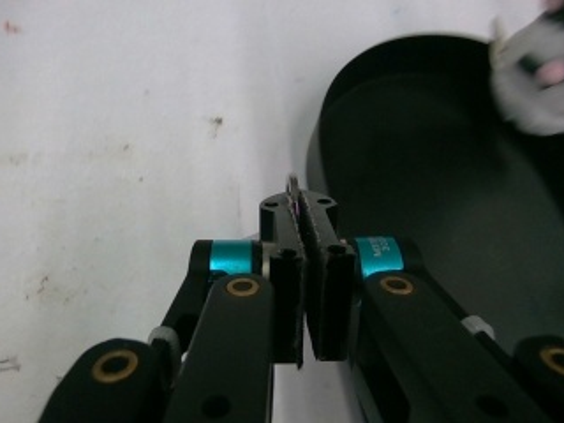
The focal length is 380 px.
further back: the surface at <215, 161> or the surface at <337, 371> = the surface at <215, 161>
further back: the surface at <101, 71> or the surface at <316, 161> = the surface at <101, 71>
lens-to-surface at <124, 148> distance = 19 cm
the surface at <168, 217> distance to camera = 18 cm
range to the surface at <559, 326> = 19 cm
